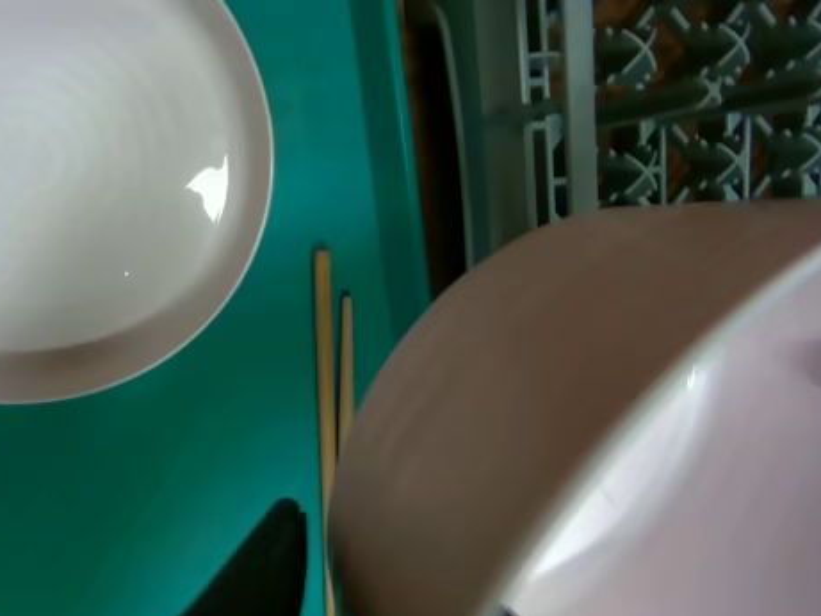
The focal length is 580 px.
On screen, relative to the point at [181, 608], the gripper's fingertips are higher.
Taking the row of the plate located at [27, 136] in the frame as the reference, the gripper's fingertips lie below it.
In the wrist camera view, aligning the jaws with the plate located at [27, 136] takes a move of 12 centimeters to the left and 4 centimeters up.
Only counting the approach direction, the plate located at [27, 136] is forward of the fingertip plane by 16 centimeters.
